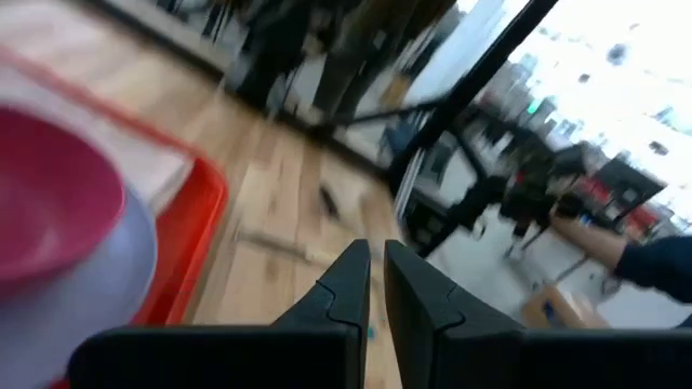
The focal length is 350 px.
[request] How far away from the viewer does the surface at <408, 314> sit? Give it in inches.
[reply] I'd estimate 3.2 inches.
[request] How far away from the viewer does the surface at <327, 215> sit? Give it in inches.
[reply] I'd estimate 23.0 inches.
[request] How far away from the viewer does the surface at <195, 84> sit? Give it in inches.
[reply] I'd estimate 25.6 inches.
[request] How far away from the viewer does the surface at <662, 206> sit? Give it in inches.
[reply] I'd estimate 135.2 inches.
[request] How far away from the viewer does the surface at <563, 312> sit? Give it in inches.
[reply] I'd estimate 100.6 inches.
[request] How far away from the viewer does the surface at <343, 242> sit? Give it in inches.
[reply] I'd estimate 21.8 inches.
